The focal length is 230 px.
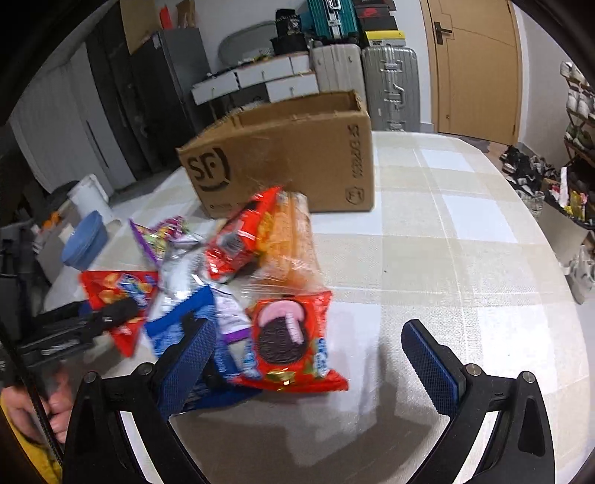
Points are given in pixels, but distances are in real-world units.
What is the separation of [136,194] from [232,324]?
2867 millimetres

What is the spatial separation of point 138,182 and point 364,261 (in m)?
3.292

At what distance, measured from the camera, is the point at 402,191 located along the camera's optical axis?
0.270 m

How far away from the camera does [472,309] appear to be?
15.0 centimetres

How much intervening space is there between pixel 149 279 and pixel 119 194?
3431mm

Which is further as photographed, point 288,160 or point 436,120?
point 436,120

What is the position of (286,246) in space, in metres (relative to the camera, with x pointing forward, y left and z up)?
(0.174, 0.016, 0.008)

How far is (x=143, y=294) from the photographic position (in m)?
0.202

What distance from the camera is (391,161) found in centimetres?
33.0

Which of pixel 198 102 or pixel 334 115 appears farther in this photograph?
pixel 198 102

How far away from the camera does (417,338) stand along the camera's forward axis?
91 mm

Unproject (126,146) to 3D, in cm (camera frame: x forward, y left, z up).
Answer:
(198.1, 232.3, 140.9)

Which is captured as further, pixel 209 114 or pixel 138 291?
pixel 209 114

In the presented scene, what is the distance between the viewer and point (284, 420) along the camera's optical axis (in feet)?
0.412

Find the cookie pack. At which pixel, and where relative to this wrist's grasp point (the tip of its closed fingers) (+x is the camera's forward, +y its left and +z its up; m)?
(290,343), offset (0.002, 0.011, -0.016)

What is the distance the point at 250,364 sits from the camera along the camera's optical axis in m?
0.125

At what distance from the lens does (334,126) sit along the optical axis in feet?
0.600
